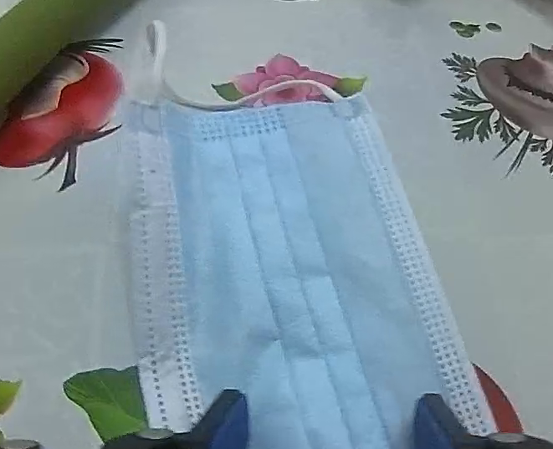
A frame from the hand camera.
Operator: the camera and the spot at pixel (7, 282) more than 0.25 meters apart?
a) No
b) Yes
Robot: a) No
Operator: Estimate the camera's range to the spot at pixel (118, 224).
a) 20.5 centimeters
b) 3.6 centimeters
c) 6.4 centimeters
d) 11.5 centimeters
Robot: a) 20.5 centimeters
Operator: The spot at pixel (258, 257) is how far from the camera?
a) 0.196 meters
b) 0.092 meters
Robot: a) 0.196 meters
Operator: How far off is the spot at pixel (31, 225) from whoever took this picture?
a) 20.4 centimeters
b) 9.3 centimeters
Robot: a) 20.4 centimeters
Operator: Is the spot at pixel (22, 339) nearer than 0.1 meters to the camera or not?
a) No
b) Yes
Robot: a) No
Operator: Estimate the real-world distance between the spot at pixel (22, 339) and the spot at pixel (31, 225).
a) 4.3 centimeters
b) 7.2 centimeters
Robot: a) 4.3 centimeters
